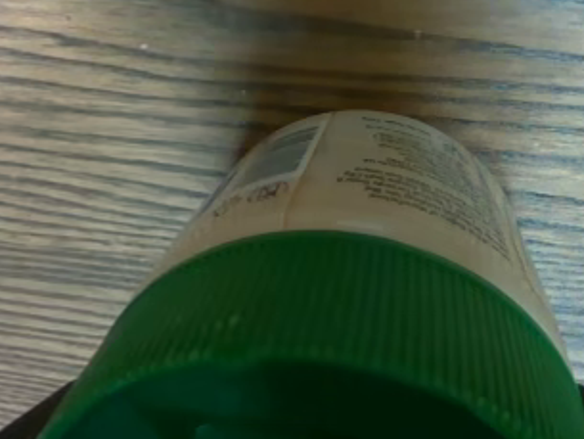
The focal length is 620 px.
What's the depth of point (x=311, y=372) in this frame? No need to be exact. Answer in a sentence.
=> Point (x=311, y=372) appears at a camera distance of 0.06 metres.
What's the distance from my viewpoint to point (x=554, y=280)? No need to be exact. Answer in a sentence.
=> Along the camera's viewing axis, point (x=554, y=280) is 0.14 metres out.
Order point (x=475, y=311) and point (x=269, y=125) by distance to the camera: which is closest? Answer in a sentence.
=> Measured from the camera, the closer of point (x=475, y=311) and point (x=269, y=125) is point (x=475, y=311).
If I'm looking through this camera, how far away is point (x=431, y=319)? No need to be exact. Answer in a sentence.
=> Point (x=431, y=319) is at a depth of 0.06 metres.
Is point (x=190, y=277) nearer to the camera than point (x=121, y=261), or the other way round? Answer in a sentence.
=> Depth-wise, of point (x=121, y=261) and point (x=190, y=277), the nearer is point (x=190, y=277).
